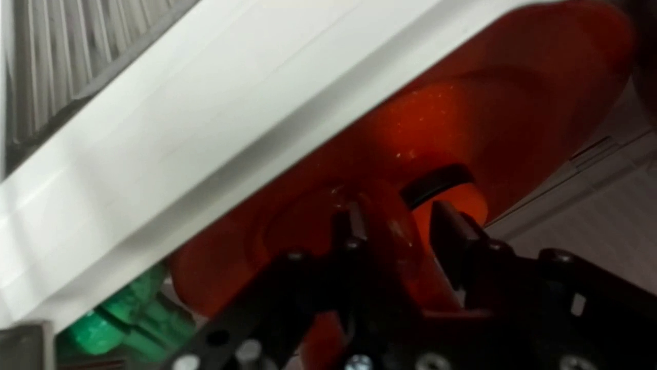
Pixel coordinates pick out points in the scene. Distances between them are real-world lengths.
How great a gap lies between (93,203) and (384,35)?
106mm

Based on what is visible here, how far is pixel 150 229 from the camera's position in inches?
4.56

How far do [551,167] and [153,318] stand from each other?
247 millimetres

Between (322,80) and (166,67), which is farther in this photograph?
(166,67)

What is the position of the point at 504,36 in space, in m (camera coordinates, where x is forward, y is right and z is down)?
(0.149, 0.069, -0.059)

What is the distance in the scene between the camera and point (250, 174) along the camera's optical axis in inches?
4.45

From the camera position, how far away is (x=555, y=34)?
15.2cm

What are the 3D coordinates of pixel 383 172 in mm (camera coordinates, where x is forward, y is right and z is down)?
(204, 29, -7)

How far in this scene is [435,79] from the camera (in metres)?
0.17

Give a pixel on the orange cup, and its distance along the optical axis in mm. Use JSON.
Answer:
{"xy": [518, 103], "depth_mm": 191}

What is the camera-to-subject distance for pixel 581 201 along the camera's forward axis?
0.30m

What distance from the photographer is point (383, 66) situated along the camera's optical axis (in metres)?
0.10

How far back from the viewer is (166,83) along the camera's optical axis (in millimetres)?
125

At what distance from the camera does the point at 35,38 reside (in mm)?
187

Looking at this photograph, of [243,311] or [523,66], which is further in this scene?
[523,66]

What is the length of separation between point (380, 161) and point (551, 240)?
19.4 centimetres

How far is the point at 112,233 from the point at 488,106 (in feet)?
0.57

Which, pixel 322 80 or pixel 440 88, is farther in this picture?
pixel 440 88
